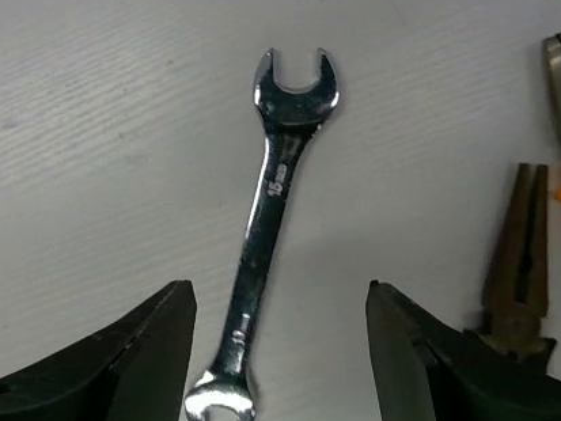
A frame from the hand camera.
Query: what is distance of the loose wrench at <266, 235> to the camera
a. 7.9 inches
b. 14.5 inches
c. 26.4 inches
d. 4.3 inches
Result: a
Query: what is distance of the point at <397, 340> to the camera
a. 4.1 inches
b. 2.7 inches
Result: a
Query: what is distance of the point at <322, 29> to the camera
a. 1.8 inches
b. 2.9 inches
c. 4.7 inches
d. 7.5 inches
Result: d
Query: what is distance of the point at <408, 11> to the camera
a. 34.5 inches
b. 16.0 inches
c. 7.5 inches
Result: c
